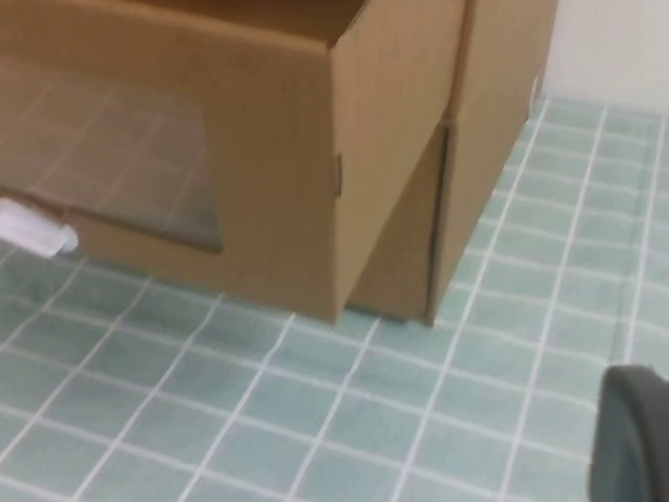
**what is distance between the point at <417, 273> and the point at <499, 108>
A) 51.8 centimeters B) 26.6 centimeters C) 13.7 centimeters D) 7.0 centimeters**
C) 13.7 centimeters

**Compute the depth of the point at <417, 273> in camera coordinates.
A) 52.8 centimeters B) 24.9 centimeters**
A) 52.8 centimeters

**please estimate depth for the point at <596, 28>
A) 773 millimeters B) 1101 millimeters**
A) 773 millimeters

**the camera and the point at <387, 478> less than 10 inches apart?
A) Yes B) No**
B) No

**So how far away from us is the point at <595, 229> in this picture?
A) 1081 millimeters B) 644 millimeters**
B) 644 millimeters

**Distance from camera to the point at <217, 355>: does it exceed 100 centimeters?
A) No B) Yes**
A) No

